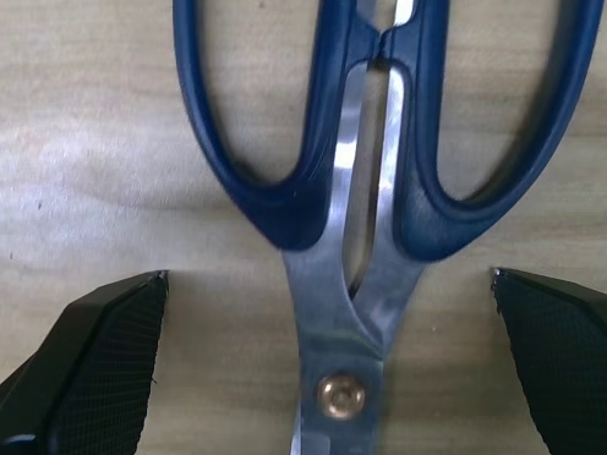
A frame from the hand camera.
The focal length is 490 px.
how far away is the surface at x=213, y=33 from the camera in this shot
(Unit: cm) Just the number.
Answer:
10
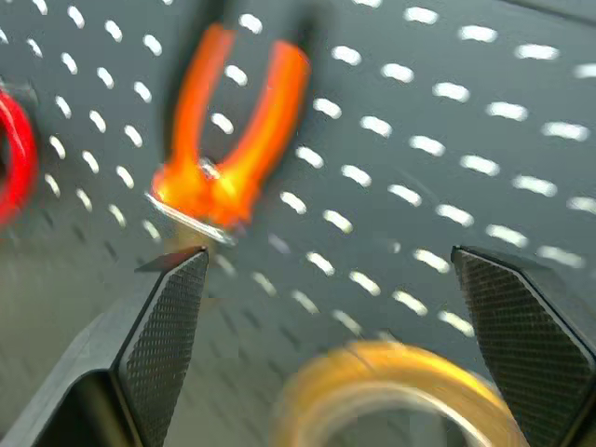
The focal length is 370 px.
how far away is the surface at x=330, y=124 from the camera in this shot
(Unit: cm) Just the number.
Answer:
15
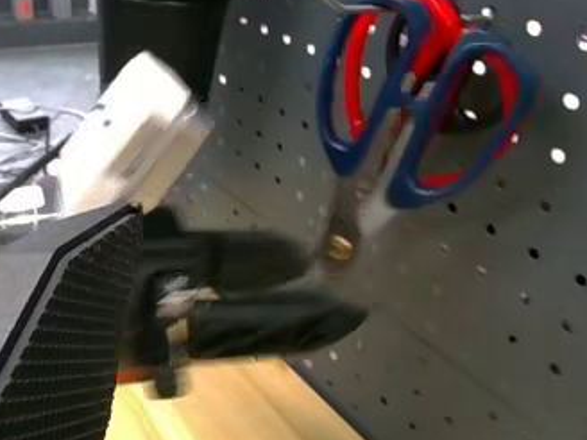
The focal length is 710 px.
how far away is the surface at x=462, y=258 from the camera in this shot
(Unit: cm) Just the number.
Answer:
34
